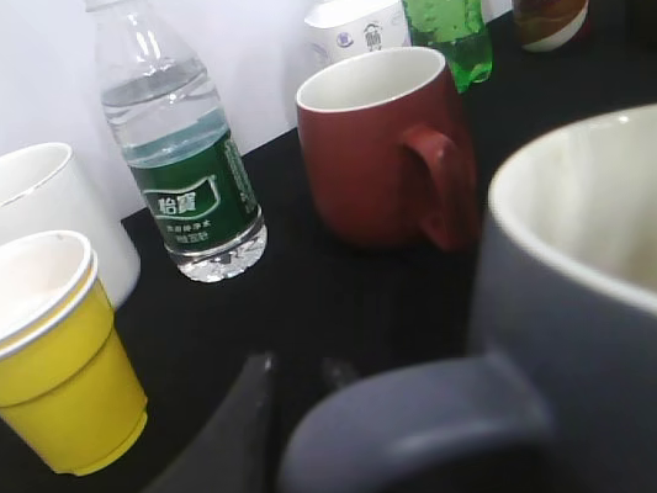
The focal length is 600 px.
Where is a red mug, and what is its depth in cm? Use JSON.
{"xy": [390, 149], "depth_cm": 27.7}
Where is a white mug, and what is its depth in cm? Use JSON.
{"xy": [26, 210], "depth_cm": 30.1}
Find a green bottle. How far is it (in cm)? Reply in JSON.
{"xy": [445, 20], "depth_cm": 43.8}
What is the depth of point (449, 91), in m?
0.28
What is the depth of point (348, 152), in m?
0.28
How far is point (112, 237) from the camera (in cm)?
34.5
